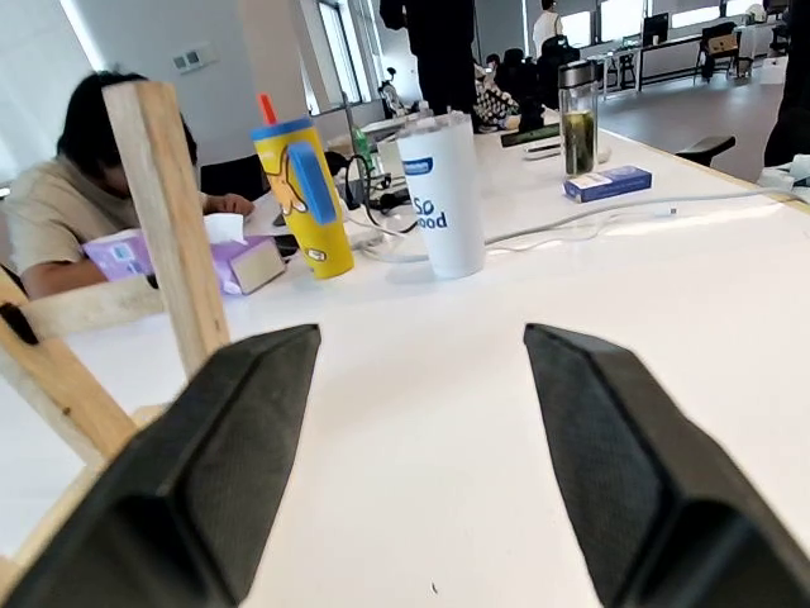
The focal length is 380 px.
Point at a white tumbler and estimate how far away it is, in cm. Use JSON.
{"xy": [437, 148], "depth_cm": 40.0}
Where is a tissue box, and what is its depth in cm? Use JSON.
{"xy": [600, 184], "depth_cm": 59.0}
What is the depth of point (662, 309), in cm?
32.8
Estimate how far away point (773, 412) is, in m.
0.221
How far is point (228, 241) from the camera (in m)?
0.613
